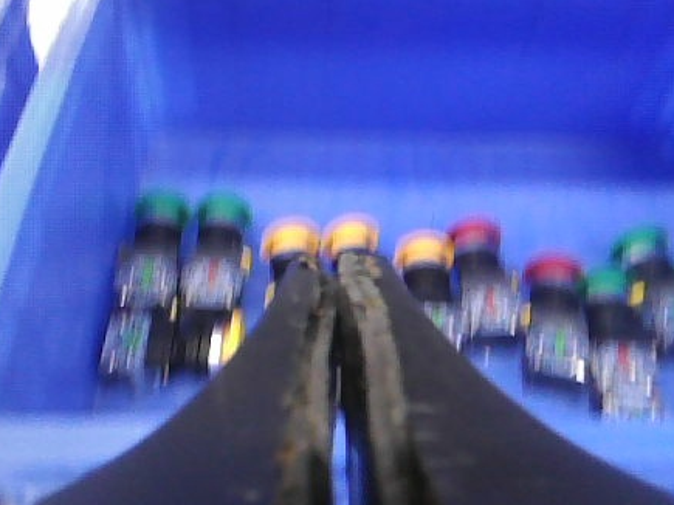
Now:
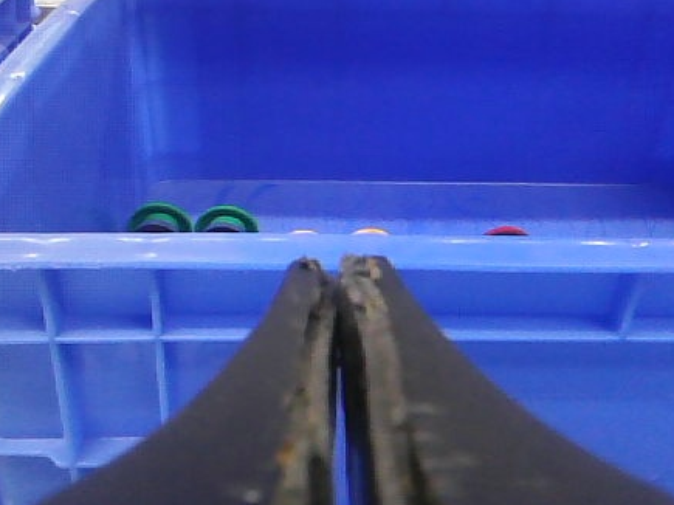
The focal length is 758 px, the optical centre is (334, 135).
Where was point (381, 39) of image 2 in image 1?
[372, 21]
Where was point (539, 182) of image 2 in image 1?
[516, 140]
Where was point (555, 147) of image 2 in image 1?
[534, 113]
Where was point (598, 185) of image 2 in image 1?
[571, 143]
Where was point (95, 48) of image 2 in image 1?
[94, 72]
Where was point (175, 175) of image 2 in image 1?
[174, 131]
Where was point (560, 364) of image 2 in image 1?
hidden
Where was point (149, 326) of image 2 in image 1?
hidden
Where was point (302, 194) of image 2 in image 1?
[294, 153]
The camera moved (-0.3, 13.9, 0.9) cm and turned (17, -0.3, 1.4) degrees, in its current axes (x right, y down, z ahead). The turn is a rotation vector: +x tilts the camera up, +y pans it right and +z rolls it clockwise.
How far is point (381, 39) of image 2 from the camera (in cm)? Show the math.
Match in image 1: (372, 21)
Lens distortion: small
Without the rotation = (372, 21) rotated by (-17, 0.3, -1.4) degrees = (376, 247)
Parallax in y = 247 − 39 = 208 px
Pixels from centre = 247 − 135 = 112 px
Depth = (focal length × move down − pixels from centre × move ahead) / parallax = (758 × 13.9 − 112 × 0.9) / 208 = (10536.2 − 100.8) / 208 = 10435.4 / 208 = 50.2 cm
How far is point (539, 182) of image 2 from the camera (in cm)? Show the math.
Match in image 1: (516, 140)
Lens distortion: small
Without the rotation = (516, 140) rotated by (-17, 0.3, -1.4) degrees = (532, 368)
Parallax in y = 368 − 182 = 186 px
Pixels from centre = 368 − 135 = 233 px
Depth = (focal length × move down − pixels from centre × move ahead) / parallax = (758 × 13.9 − 233 × 0.9) / 186 = (10536.2 − 209.7) / 186 = 10326.5 / 186 = 55.5 cm
